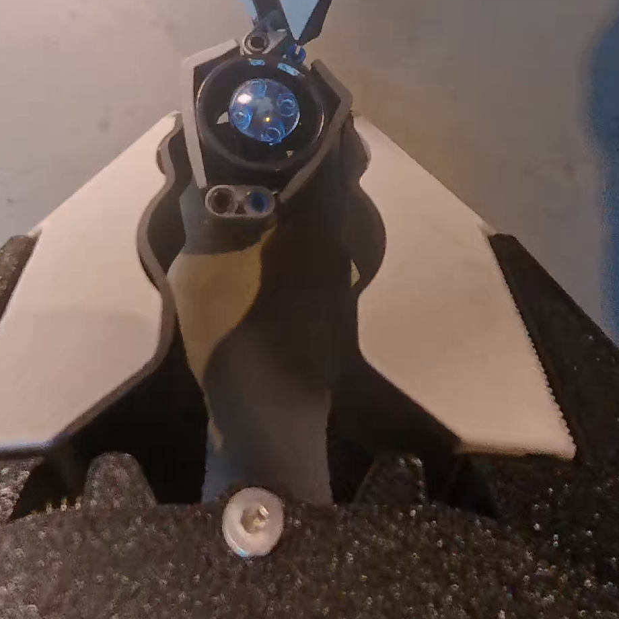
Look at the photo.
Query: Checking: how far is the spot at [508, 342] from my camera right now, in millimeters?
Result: Roughly 81 millimeters.
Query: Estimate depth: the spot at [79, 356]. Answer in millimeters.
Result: Roughly 74 millimeters from the viewpoint.
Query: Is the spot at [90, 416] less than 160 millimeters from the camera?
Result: Yes
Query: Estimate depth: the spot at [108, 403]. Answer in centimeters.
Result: About 7.0 centimeters.
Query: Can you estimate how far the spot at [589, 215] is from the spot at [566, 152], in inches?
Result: The distance is about 0.8 inches.
